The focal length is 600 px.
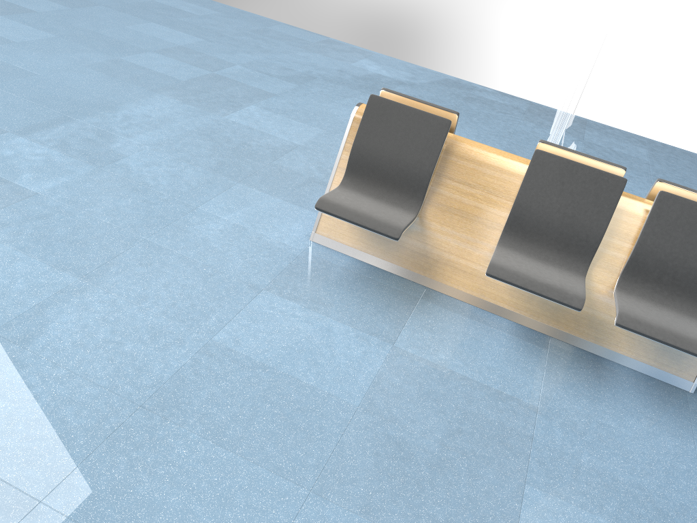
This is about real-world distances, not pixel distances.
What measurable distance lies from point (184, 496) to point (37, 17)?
6137mm

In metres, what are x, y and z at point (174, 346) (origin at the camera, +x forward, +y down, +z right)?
(2.66, 0.38, -0.77)

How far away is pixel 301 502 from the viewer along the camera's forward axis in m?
2.14

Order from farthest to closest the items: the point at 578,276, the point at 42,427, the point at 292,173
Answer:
the point at 292,173
the point at 578,276
the point at 42,427

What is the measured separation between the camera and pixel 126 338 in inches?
104

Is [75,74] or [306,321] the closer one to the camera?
[306,321]

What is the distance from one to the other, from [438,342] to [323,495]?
1.15m

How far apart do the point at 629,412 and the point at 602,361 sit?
1.23 feet

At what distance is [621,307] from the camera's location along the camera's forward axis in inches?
117

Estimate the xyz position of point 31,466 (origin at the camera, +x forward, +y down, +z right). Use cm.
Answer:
(203, 69, -106)

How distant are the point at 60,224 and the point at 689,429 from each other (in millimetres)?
3391

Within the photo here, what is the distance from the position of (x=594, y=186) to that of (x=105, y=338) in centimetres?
251

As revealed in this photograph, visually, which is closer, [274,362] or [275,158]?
[274,362]

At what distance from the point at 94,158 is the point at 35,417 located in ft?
7.37

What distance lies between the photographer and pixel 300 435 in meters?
2.39

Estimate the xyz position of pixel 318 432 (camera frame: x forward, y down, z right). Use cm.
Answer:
(242, 68, -12)

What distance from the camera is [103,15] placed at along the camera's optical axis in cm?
702

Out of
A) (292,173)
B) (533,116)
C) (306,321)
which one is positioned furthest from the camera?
(533,116)

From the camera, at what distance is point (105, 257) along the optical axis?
3095mm

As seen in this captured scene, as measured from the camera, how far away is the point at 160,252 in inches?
127

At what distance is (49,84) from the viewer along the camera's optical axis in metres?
4.90

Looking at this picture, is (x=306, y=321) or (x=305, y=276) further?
(x=305, y=276)

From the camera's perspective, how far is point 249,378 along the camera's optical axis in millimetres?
2589
